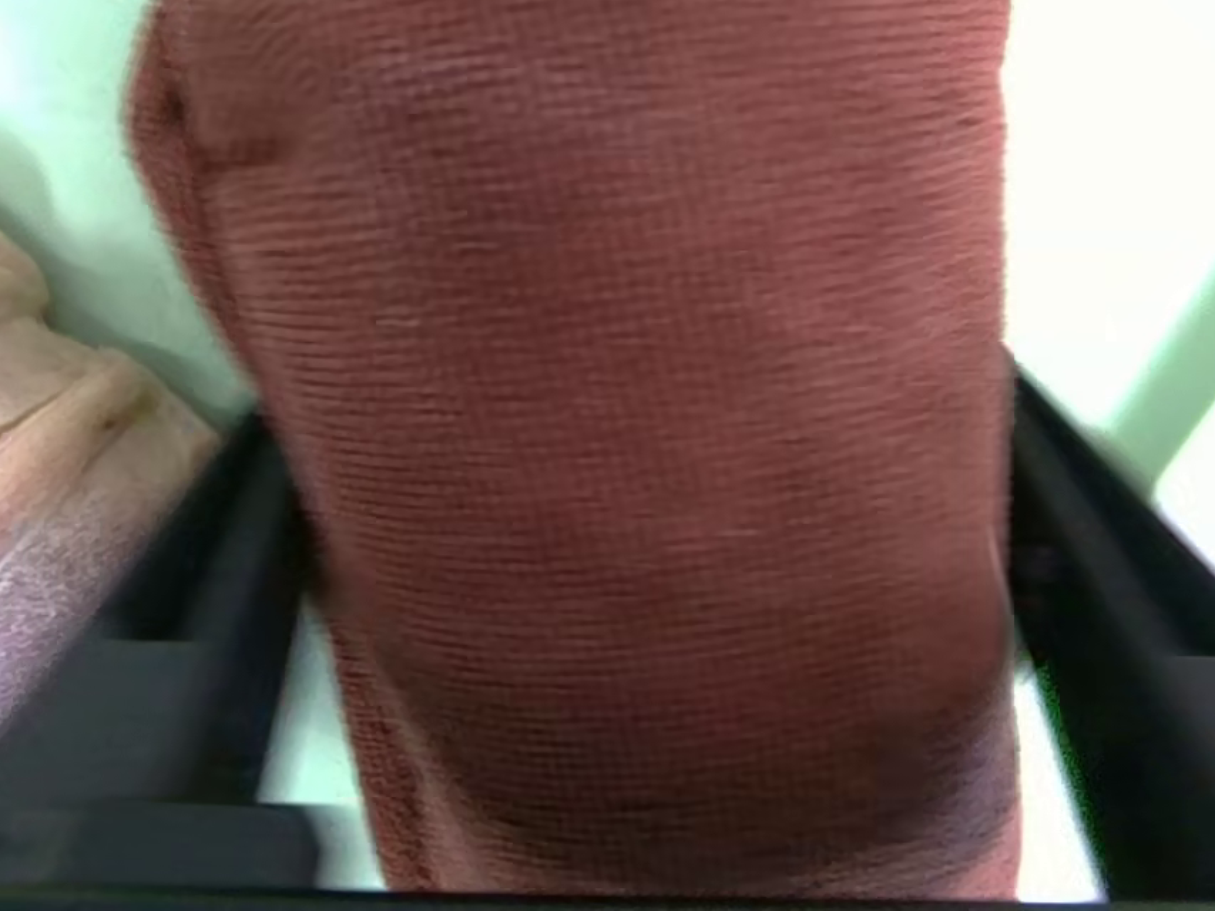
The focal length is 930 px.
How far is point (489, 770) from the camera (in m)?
0.089
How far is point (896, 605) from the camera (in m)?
0.081
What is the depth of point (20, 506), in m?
0.097
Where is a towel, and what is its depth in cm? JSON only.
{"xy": [643, 386], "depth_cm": 7.4}
